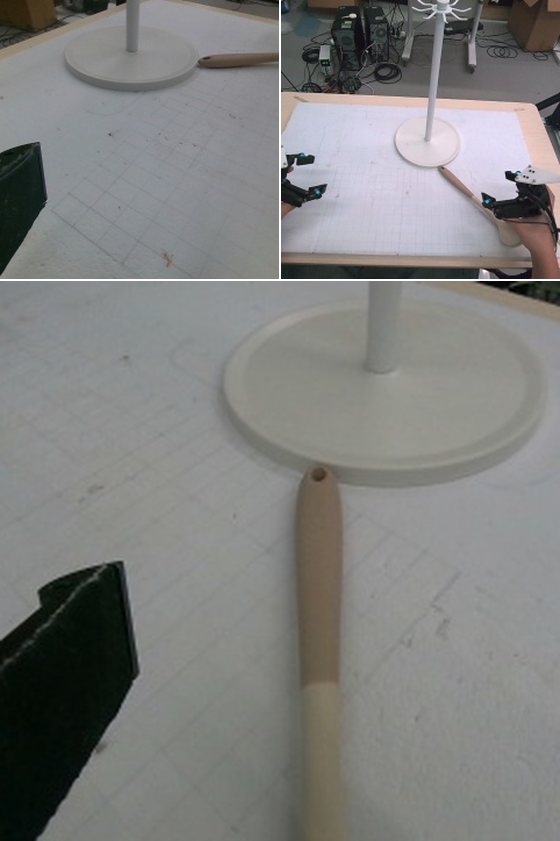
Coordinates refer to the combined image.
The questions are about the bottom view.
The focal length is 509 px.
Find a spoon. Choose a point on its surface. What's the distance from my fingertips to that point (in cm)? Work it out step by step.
Where the fingertips would meet: pixel (354, 590), depth ≈ 11.2 cm
Spoon: pixel (318, 597), depth ≈ 21.3 cm
Ahead = object depth − fingertip depth = 21.3 − 11.2 = 10.1 cm
Right of the fingertips ≈ -0.7 cm
Down from the fingertips ≈ 0.9 cm
Total distance = √(ahead² + right² + down²) = √(10.1² + (-0.7)² + 0.9²) = 10.2 cm
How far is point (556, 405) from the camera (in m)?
0.318
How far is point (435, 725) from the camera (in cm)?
18.7
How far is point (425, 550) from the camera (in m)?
0.243
